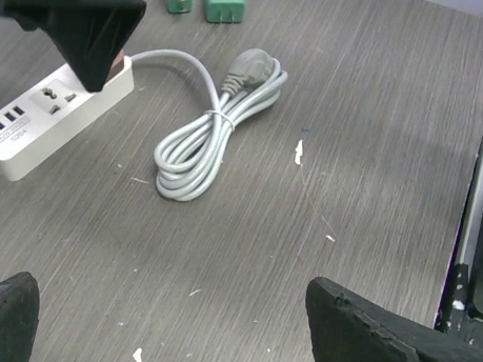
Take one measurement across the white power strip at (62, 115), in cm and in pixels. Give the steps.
True size ≈ 5.8 cm
Edges: (39, 82), (76, 134)
Size in pixels = √((76 - 39)² + (134 - 82)²) = 64 px
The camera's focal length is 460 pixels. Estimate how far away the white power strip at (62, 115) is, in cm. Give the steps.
Distance from the camera = focal length · true size / size in pixels = 460 · 5.8 / 64 = 41.7 cm
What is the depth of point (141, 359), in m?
0.332
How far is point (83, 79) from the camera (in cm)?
31.6
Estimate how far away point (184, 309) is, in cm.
35.0
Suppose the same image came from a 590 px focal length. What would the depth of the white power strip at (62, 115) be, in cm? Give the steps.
Distance from the camera = focal length · true size / size in pixels = 590 · 5.8 / 64 = 53.5 cm
